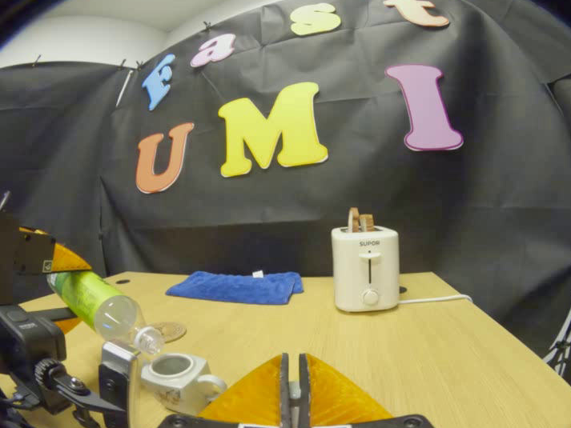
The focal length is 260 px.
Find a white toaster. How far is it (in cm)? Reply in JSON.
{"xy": [363, 251], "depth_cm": 42.2}
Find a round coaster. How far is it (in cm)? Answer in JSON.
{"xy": [171, 329], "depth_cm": 38.4}
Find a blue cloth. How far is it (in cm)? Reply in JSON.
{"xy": [271, 289], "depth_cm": 59.7}
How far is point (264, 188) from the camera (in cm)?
70.9
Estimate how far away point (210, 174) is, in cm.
76.9
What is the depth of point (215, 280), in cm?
66.7
